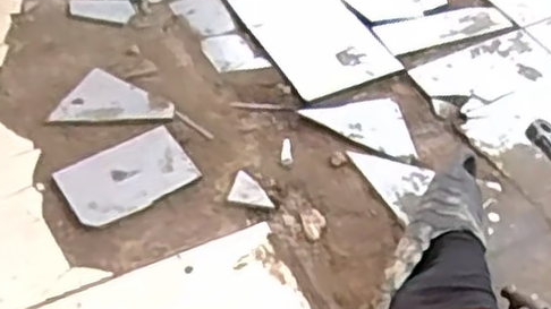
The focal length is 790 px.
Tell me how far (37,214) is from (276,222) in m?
0.34

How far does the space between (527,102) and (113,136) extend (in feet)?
2.14

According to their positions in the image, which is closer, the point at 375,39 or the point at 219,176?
the point at 219,176

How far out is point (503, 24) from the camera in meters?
1.38

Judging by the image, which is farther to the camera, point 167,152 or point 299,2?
point 299,2

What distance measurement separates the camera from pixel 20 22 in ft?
4.56

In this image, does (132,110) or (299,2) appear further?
(299,2)

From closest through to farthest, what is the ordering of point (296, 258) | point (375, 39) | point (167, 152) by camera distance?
point (296, 258) → point (167, 152) → point (375, 39)

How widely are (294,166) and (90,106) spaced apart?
1.110ft

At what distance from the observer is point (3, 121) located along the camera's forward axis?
1245 millimetres

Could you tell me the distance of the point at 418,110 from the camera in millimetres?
1268

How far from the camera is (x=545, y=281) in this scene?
1.02 m

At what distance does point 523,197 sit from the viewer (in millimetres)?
1137

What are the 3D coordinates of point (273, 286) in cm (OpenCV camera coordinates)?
(-0.2, 17.8, 105.1)

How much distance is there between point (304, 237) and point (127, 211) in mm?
255

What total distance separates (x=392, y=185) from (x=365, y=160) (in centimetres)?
6.2

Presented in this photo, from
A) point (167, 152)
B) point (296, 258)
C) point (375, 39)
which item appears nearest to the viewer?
point (296, 258)

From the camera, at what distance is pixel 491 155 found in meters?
1.19

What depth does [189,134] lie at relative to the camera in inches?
48.57

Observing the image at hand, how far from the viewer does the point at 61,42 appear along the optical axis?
4.463 feet

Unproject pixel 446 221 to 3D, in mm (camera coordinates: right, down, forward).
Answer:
(211, 83, 963)

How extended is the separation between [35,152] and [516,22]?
83.6 cm

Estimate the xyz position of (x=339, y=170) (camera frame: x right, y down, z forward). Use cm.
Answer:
(9.6, 2.4, 117.8)
